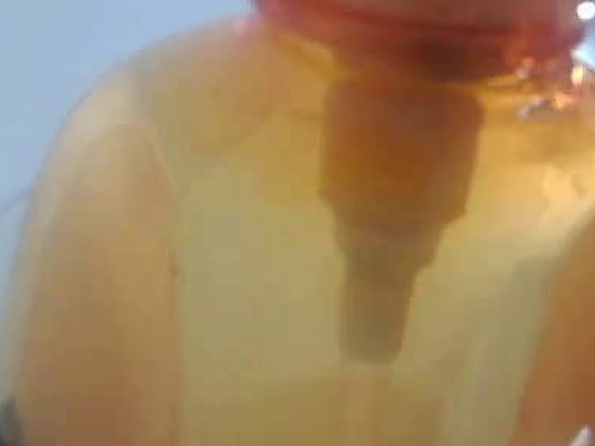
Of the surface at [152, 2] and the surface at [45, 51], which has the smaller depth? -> The surface at [45, 51]
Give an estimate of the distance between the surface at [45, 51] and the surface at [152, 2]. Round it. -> 10 centimetres
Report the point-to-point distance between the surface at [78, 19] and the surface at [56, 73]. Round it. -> 3 centimetres
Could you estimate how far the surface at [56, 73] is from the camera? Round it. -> 42 centimetres
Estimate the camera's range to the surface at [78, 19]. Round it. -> 42 centimetres
